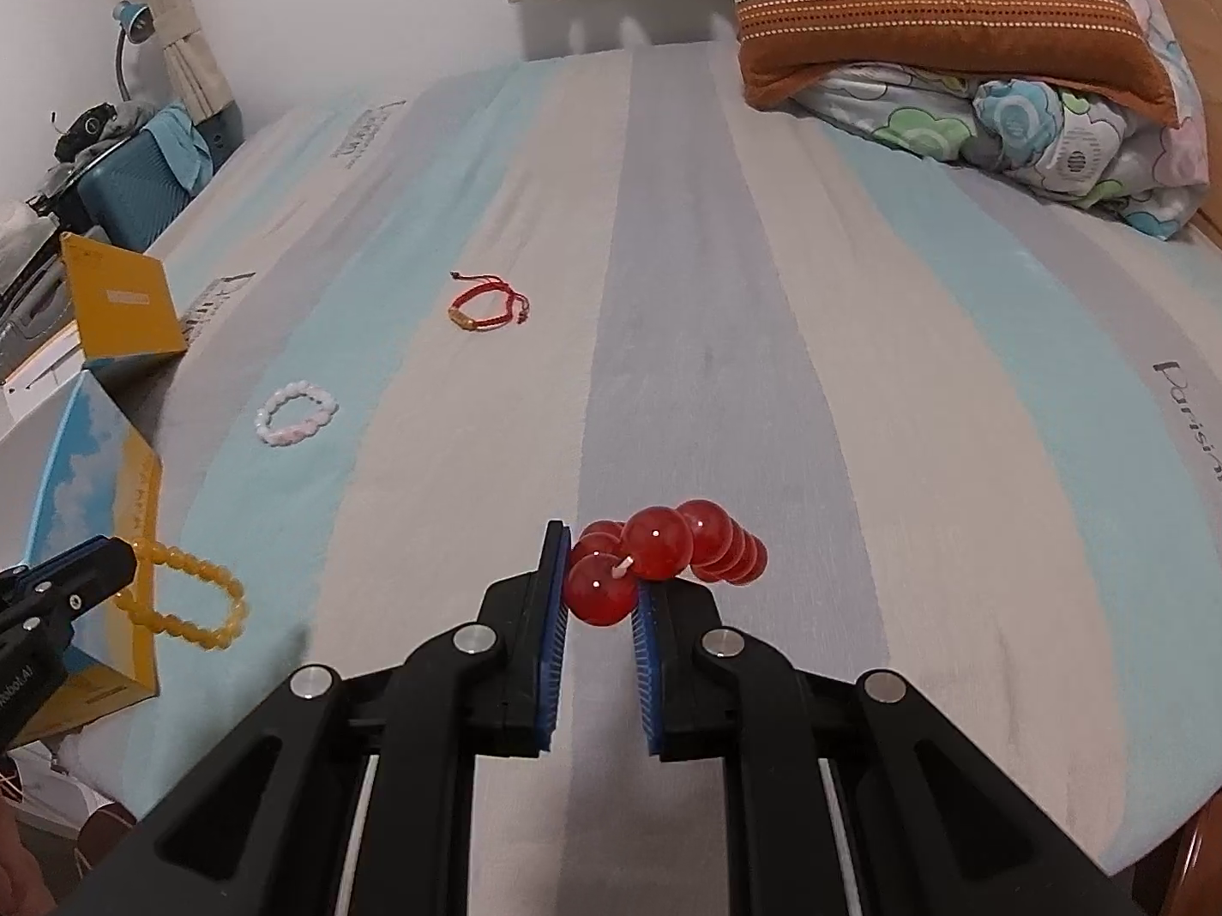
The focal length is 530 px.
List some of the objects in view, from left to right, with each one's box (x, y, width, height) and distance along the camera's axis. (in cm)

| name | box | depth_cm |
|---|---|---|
| white bead bracelet | [255, 382, 84, 65] | 34.1 |
| red string bracelet | [448, 272, 82, 60] | 41.4 |

